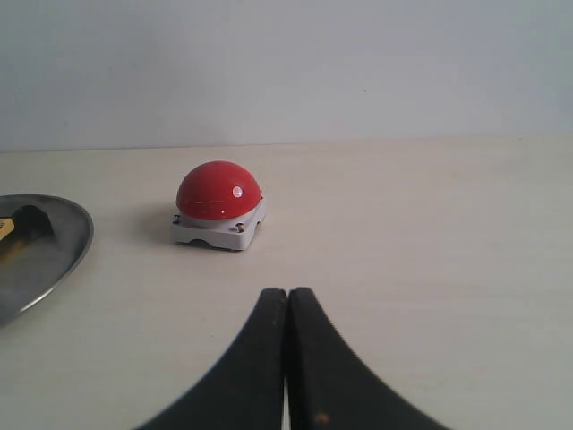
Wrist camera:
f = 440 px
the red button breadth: 3.3 inches
